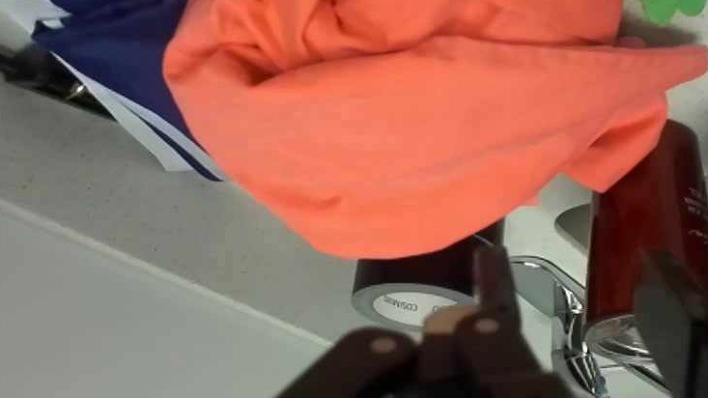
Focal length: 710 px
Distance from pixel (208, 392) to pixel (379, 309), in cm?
about 16.3 cm

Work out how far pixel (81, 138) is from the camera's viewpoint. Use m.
about 0.542 m

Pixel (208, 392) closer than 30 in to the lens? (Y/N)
Y

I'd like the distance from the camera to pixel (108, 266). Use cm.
about 54.2 cm

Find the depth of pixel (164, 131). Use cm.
about 51.1 cm

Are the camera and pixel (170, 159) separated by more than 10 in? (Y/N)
Y

